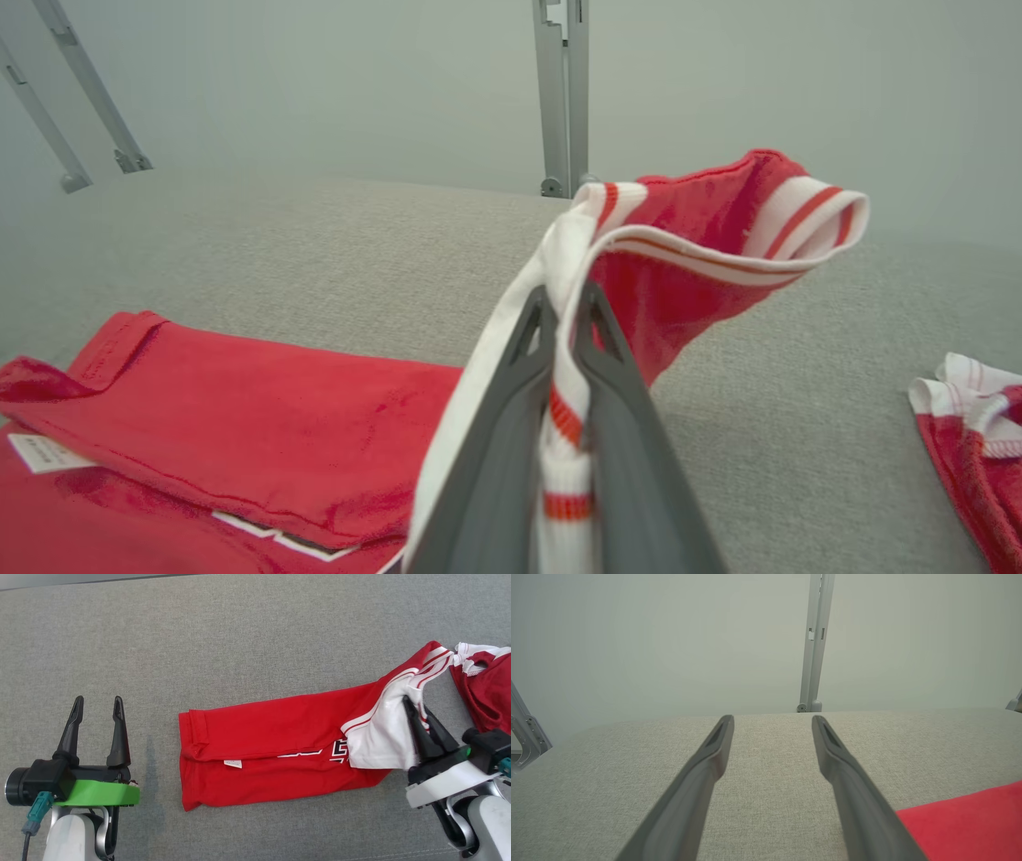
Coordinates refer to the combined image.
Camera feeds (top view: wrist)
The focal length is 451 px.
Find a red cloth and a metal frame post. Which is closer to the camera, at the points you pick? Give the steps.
Red cloth: at (239, 429), depth ≈ 22.5 cm
Metal frame post: at (558, 62), depth ≈ 65.2 cm
Compare the depths: 22.5 < 65.2
Closer to the camera: red cloth
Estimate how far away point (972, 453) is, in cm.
17.5
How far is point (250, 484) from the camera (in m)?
0.200
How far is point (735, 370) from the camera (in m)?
0.243
